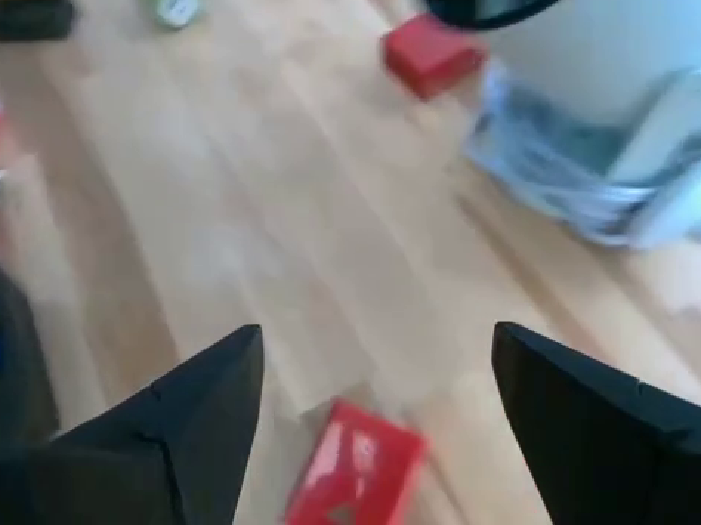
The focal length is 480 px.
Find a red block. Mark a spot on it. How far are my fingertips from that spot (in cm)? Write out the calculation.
Where the fingertips would meet: at (388, 340), depth ≈ 10.9 cm
Red block: at (351, 465), depth ≈ 19.7 cm
Forward = object depth − fingertip depth = 19.7 − 10.9 = 8.8 cm
Right of the fingertips ≈ -0.7 cm
Down from the fingertips ≈ 6.6 cm
Straight-line distance = √(forward² + right² + down²) = √(8.8² + (-0.7)² + 6.6²) = 11.0 cm
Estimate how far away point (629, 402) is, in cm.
6.8
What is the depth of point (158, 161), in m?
0.309
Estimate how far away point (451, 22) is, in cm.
16.1
